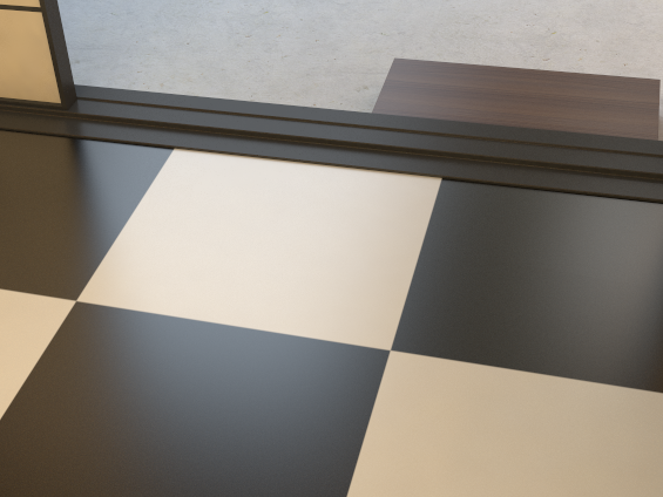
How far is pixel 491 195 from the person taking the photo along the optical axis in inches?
94.0

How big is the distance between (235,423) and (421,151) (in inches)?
37.0

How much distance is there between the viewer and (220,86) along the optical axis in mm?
3085

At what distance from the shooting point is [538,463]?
177cm

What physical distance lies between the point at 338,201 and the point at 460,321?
0.48 metres

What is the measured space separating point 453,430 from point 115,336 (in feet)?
2.27

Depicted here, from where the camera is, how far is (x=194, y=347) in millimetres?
2006

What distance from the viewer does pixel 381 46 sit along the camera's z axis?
3.25 meters

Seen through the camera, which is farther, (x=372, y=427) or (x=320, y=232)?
(x=320, y=232)

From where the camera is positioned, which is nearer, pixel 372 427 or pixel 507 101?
pixel 372 427

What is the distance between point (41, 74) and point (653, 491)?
5.91ft

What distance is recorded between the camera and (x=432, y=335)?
6.64 feet

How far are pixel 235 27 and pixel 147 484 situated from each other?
6.52ft

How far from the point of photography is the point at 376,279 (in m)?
2.16

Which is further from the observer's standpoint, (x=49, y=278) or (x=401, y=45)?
(x=401, y=45)

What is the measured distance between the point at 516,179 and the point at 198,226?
73cm

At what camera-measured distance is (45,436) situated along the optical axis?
1.82 m

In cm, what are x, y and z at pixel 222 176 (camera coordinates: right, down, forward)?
(-26, -17, 247)

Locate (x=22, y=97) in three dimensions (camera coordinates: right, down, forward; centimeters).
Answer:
(-82, -40, 273)

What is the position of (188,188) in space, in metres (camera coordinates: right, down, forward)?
(-0.34, -0.14, 2.44)

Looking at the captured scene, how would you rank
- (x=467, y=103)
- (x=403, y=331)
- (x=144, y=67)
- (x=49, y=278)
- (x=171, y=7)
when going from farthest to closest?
(x=171, y=7) → (x=144, y=67) → (x=467, y=103) → (x=49, y=278) → (x=403, y=331)

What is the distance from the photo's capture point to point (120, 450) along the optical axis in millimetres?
1797

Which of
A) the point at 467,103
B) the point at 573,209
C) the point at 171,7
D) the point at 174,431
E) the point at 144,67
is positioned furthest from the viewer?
the point at 171,7
